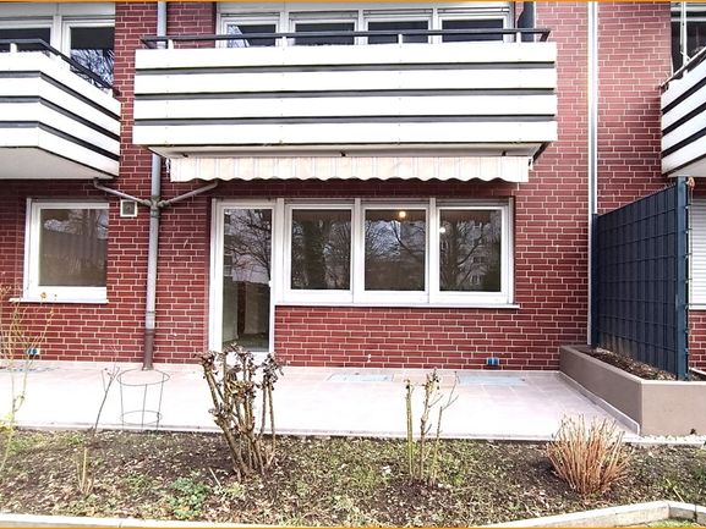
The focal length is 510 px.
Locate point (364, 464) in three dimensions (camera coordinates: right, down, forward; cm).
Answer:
(10, 165, 423)

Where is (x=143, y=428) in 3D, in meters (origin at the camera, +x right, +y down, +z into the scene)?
(-2.10, 1.66, 5.38)

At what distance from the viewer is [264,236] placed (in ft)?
29.4

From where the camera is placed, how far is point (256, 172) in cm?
742

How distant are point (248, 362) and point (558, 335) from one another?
19.1ft

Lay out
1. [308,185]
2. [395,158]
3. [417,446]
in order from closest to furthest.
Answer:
[417,446]
[395,158]
[308,185]

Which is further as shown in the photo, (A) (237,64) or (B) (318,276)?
(B) (318,276)

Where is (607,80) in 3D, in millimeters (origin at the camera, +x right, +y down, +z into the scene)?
(4174, -3020, 8107)

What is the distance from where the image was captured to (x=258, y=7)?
9.11 metres

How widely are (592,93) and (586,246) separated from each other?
98.7 inches

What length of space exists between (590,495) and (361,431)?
2.23 meters

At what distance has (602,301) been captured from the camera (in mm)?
7520

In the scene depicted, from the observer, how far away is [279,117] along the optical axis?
732cm

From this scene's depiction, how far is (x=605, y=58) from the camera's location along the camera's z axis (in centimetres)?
812

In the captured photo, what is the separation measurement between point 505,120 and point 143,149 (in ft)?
19.7

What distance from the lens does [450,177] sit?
7.04m

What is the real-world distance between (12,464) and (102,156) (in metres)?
5.55

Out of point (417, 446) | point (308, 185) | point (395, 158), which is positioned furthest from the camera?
point (308, 185)

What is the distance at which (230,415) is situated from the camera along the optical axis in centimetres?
395

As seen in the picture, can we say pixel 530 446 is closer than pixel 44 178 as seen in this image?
Yes

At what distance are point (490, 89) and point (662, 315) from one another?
12.0 ft

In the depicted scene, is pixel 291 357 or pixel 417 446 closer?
pixel 417 446

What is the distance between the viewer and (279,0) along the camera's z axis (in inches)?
353
